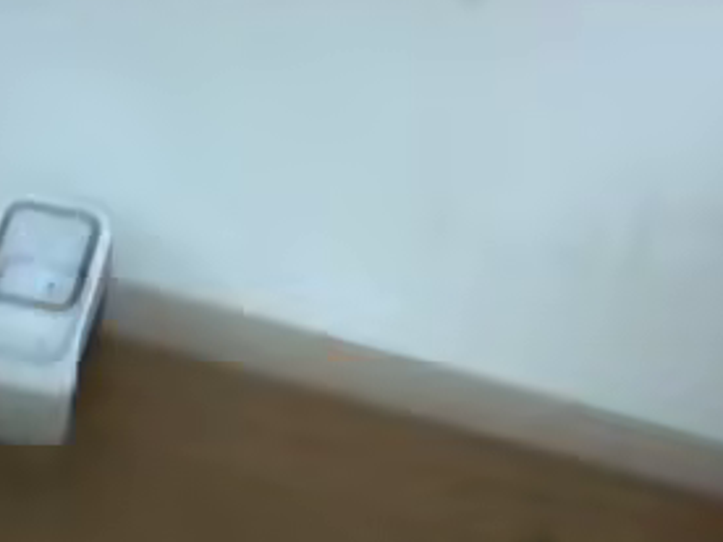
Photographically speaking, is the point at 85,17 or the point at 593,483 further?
the point at 593,483

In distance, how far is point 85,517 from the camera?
0.535 m

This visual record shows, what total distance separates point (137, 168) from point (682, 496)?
1.569 feet

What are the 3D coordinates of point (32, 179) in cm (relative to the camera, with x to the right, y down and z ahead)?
(-26.0, -7.3, 64.7)

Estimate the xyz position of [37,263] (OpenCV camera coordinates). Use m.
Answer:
(-0.241, -0.006, 0.608)

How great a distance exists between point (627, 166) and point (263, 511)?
0.327 metres

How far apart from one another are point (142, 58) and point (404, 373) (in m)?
0.319

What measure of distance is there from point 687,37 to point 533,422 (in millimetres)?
312

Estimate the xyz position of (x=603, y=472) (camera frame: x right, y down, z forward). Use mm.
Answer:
(181, 155, 671)

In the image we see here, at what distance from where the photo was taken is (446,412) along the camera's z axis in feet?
2.247

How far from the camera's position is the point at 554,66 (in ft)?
1.773

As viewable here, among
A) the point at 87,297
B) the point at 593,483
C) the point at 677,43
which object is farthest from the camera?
the point at 593,483

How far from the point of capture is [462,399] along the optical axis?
27.60 inches

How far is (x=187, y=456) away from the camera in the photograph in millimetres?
594

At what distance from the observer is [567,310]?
642 millimetres

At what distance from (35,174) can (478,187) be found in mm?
335

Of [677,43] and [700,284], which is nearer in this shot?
[677,43]

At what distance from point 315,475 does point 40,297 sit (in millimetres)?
237

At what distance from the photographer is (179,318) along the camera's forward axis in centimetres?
70.3

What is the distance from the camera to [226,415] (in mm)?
633

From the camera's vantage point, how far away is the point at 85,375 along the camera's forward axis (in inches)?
24.80

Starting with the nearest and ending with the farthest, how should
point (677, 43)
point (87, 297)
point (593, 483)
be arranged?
point (677, 43), point (87, 297), point (593, 483)

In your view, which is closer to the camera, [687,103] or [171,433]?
[687,103]
